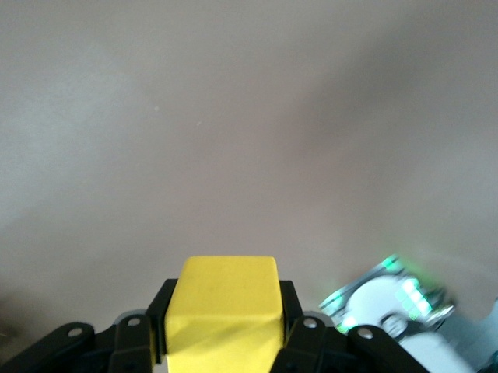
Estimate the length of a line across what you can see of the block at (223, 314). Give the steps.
Actual size ≈ 4.9 cm
Opposite edges: (166, 314), (282, 314)
Size in the image = 282 - 166 = 116 px
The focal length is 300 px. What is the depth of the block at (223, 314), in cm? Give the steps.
Distance from the camera = focal length × actual size / size in the image = 300 × 4.9 / 116 = 12.7 cm
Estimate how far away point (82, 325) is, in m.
0.112
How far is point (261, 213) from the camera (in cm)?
55.9
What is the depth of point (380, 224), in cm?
60.3
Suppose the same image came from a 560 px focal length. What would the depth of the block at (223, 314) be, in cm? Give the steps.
Distance from the camera = focal length × actual size / size in the image = 560 × 4.9 / 116 = 23.7 cm
